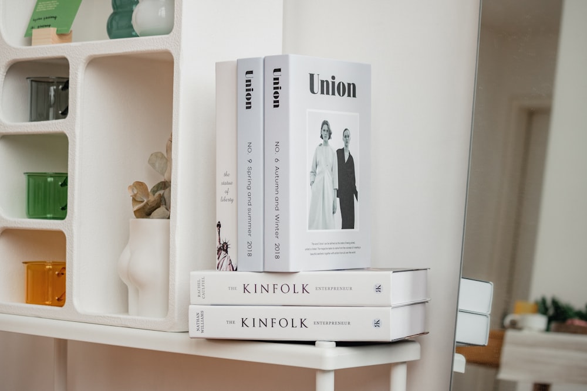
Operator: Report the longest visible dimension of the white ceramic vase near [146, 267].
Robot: roughly 12 cm
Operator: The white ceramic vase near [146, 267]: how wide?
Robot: roughly 6 cm
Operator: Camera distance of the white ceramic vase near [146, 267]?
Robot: roughly 120 cm
